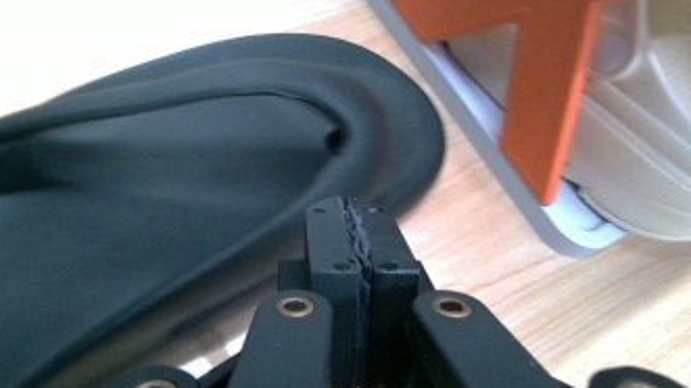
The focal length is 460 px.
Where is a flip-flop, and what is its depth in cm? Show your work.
Position in the image: (84, 222)
Edge pixels: (39, 106), (170, 334)
Size in pixels = sqrt((170 - 39)**2 + (334 - 106)**2) = 263 px
True size ~ 10.0 cm
Depth = focal length * true size / size in pixels = 460 * 10.0 / 263 = 17.5 cm
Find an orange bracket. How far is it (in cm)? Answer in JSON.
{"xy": [447, 7], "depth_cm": 22.4}
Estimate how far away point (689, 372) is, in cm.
21.3
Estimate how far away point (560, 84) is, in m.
0.19
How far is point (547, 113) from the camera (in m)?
0.20
